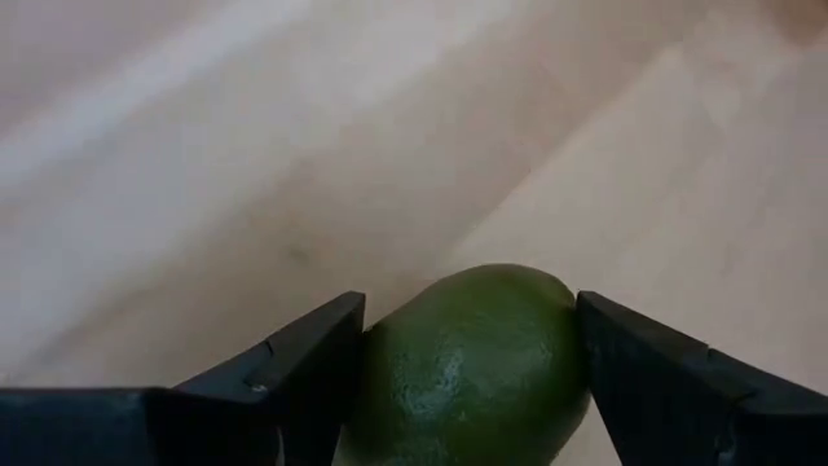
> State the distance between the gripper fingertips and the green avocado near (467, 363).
0.024 m, roughly.
